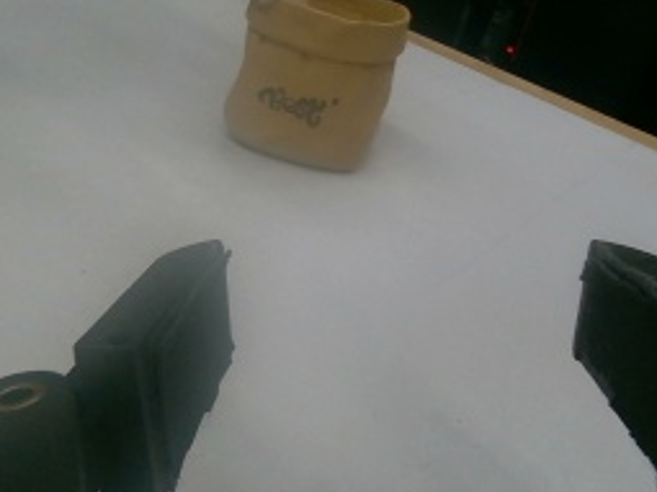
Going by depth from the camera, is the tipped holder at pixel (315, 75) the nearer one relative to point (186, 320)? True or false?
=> false
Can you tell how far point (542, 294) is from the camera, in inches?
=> Point (542, 294) has a depth from the camera of 9.4in.
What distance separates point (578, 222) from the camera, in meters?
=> The z-distance from the camera to point (578, 222) is 0.296m.
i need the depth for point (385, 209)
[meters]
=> Point (385, 209) has a depth from the camera of 0.272m.
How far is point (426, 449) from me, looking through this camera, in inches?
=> Relative to the camera, point (426, 449) sits at a depth of 6.5in.
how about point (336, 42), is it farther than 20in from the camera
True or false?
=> false
